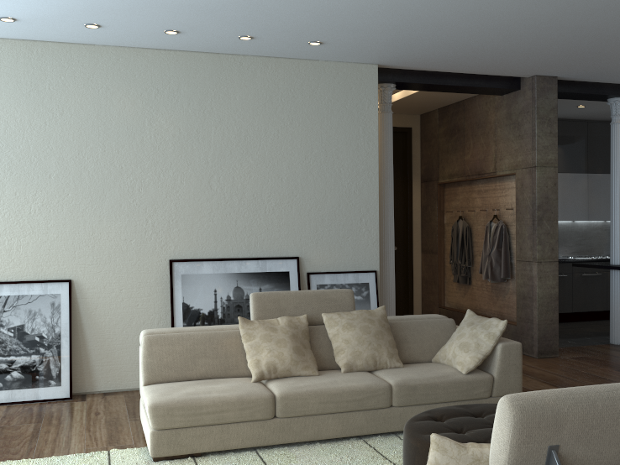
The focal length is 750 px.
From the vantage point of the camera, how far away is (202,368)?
510 centimetres

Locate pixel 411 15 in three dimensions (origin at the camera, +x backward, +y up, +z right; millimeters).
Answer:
(-5549, 1626, 759)

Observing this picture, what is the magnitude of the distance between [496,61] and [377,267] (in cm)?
230

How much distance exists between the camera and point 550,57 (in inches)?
272

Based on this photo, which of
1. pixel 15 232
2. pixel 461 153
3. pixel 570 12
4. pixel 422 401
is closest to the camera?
pixel 422 401

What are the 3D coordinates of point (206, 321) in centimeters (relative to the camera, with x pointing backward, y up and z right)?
(-668, -79, -92)

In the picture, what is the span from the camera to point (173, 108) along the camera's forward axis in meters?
6.70

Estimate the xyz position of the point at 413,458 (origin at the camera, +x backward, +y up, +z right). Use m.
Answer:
(-3.72, -1.14, 0.52)

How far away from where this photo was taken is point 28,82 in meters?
6.38

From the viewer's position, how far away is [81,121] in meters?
6.49

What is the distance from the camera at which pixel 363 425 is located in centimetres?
486

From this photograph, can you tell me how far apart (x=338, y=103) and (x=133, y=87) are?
1.88m

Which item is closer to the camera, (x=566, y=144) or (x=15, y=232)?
(x=15, y=232)

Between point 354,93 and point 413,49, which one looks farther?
point 354,93

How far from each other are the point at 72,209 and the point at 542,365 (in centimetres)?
469

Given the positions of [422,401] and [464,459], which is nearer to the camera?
[464,459]

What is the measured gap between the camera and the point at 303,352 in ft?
17.0

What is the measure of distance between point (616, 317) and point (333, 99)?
4.31 m

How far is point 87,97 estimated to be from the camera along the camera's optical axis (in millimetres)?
6504

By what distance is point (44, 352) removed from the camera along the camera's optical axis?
6306mm

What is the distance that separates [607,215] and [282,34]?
7.04 meters

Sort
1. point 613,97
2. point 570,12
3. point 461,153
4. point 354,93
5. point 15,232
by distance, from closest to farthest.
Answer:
point 570,12 → point 15,232 → point 354,93 → point 613,97 → point 461,153

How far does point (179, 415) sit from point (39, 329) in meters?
2.33
